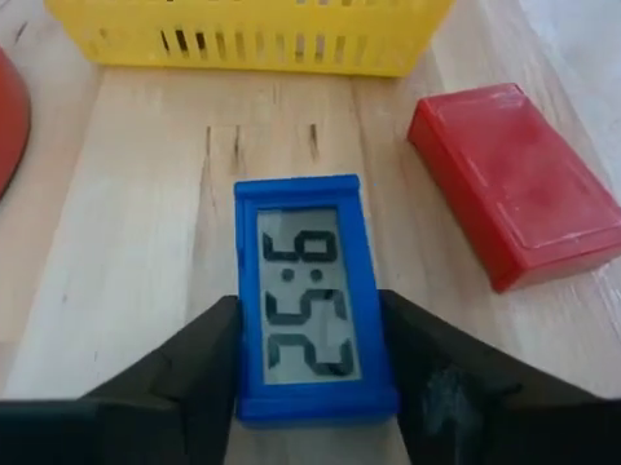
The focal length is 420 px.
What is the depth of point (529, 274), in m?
0.103
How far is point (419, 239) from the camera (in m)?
0.119
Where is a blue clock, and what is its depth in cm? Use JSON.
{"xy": [312, 296], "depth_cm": 10.0}
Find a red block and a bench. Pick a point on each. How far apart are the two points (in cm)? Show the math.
Red block: pixel (519, 181), depth ~ 10.9 cm
Bench: pixel (142, 246), depth ~ 12.1 cm
Gap in the image plane ~ 10.3 cm
Depth gap = 12.1 - 10.9 = 1.2 cm
Straight-line distance = sqrt(gap in the image plane**2 + depth gap**2) = sqrt(10.3**2 + 1.2**2) = 10.4 cm
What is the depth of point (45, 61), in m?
0.162
